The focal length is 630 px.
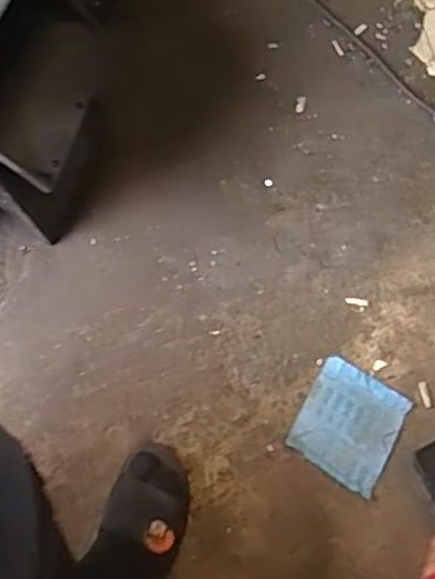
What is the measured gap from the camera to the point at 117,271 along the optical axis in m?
0.900

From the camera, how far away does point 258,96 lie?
1.011m

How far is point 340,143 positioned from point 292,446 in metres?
0.468

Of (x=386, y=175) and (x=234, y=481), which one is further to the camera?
(x=386, y=175)

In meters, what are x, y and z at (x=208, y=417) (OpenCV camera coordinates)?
(-0.015, 0.161, 0.857)

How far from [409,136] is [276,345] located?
0.413m

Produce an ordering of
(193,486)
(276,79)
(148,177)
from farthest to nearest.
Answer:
(276,79) > (148,177) > (193,486)

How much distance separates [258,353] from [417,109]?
0.497m

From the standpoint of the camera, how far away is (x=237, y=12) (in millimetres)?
1061

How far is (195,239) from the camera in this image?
0.926 m

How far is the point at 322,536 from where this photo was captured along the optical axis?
2.703ft

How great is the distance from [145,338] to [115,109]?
0.328 meters

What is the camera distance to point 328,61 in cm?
105.8

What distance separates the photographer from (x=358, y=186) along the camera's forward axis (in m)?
0.985

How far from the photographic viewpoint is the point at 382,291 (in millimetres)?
938

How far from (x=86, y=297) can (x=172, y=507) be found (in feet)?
0.965

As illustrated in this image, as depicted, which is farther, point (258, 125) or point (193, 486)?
point (258, 125)

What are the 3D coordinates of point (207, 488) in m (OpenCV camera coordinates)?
(-0.016, 0.241, 0.832)

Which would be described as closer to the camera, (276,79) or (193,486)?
(193,486)

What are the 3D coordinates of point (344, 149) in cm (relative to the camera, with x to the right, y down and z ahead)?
(20.1, -22.7, 100.5)

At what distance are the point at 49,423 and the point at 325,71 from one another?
0.712 metres

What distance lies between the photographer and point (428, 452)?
0.788 m

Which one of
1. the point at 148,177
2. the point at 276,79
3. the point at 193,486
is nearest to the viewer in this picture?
the point at 193,486
